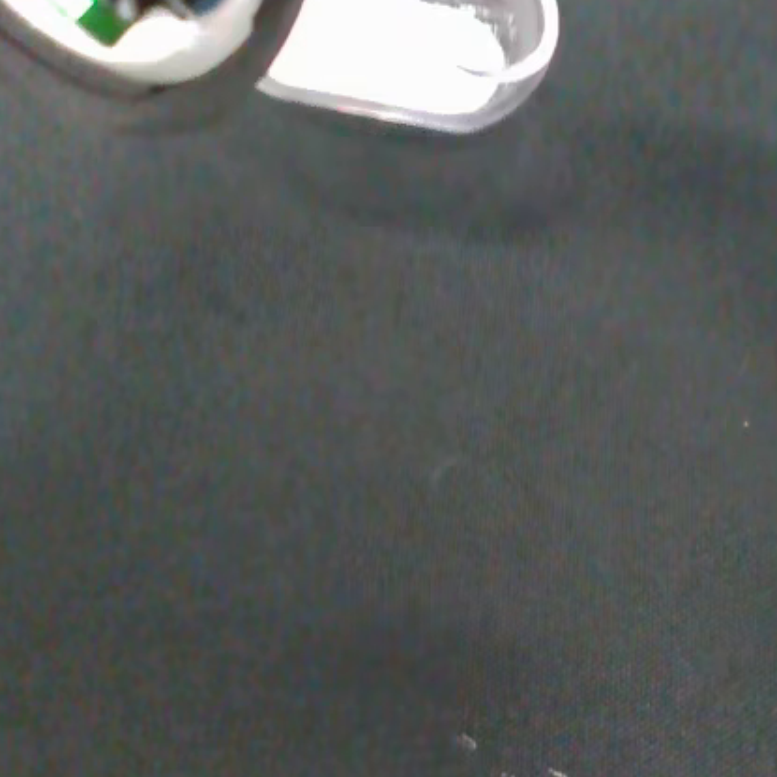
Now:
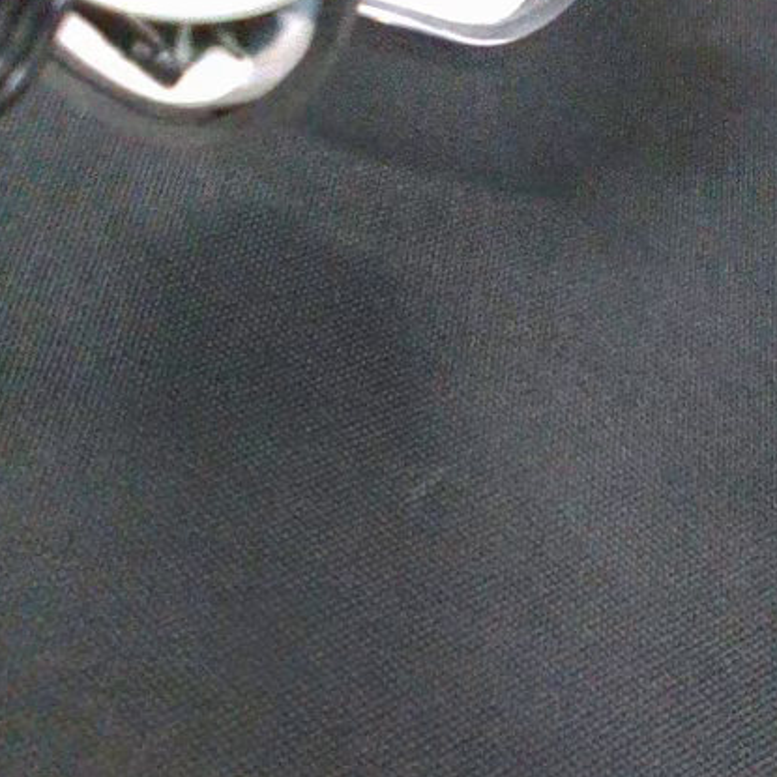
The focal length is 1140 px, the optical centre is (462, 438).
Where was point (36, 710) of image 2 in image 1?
[198, 633]
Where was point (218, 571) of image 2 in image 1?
[307, 534]
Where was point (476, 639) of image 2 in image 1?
[487, 569]
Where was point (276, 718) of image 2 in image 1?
[354, 629]
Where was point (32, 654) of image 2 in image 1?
[191, 597]
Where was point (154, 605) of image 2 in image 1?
[267, 560]
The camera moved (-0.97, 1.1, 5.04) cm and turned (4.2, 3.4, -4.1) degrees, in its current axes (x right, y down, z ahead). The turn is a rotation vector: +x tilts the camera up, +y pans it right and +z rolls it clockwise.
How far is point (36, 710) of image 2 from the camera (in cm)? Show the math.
Same point in image 1: (198, 633)
Lens distortion: small
With the camera's turn undone = (198, 633) rotated by (-4.2, -3.4, 4.1) degrees = (104, 702)
Shift in x = 104 − 36 = 68 px
Pixels from centre = 104 − 462 = -358 px
Depth = (focal length × move right − pixels from centre × move ahead) ÷ shift = (1140 × (-0.97) − (-358) × 5.04) ÷ 68 = (-1105.8 − (-1804.32)) ÷ 68 = 698.52 ÷ 68 = 10.3 cm
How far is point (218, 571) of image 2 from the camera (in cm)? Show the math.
Same point in image 1: (307, 534)
Lens distortion: small
With the camera's turn undone = (307, 534) rotated by (-4.2, -3.4, 4.1) degrees = (226, 606)
Shift in y = 606 − 571 = 35 px
Pixels from centre = 606 − 438 = 168 px
Depth = (focal length × move down − pixels from centre × move ahead) ÷ shift = (1140 × 1.1 − 168 × 5.04) ÷ 35 = (1254 − 846.72) ÷ 35 = 407.28 ÷ 35 = 11.6 cm
